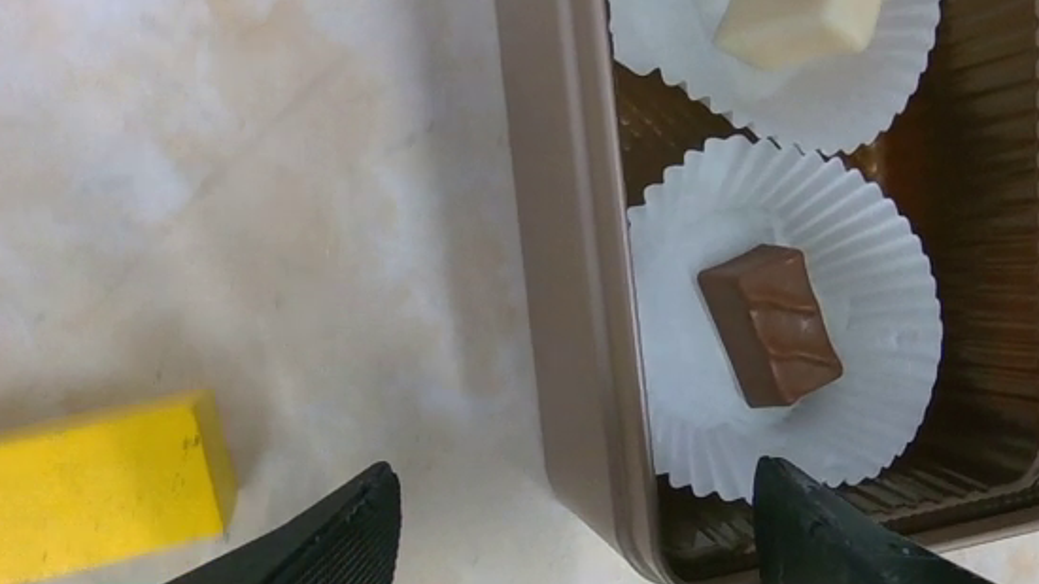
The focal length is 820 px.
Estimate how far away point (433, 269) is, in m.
0.181
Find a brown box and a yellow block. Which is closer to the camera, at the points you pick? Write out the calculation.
Brown box: pixel (994, 477), depth ~ 17.9 cm
Yellow block: pixel (53, 498), depth ~ 14.1 cm
Compare the depths: 14.1 < 17.9
Closer: yellow block
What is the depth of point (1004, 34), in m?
0.174
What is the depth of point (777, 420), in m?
0.189
